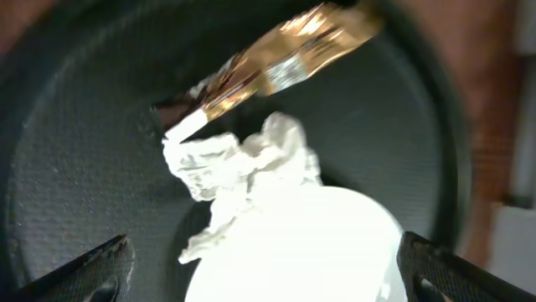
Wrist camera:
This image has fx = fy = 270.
[request] Please tell me how far I should go up or down in the gripper frame to center on the pale-grey plate at (292, 251). I need it in inches. Number only. Use signs: + is up.
[reply] -3.5
[request] From the wrist cam's point of view, where is the gold-brown wrapper at (276, 62) relative to the gripper's aim, horizontally and vertically, in inches? Number only. Count left and up as positive.
[reply] (-0.2, 1.8)
[request] How much do the fingers need to go left or right to get in line with the pale-grey plate at (292, 251), in inches? Number only. Use signs: + is left.
[reply] -0.8
[request] Along the tool's pointing axis, how far past the tip is the pale-grey plate at (292, 251), in inches? Number only.
[reply] 3.3
[request] Should the end effector go left or right so it's aligned with the crumpled white tissue at (243, 168)?
[reply] left
[request] After going 10 in forward, am I still short of the gold-brown wrapper at (276, 62)?
[reply] No.
[request] How far to go forward till I'm level with the crumpled white tissue at (243, 168), in inches? Number only.
[reply] 3.5
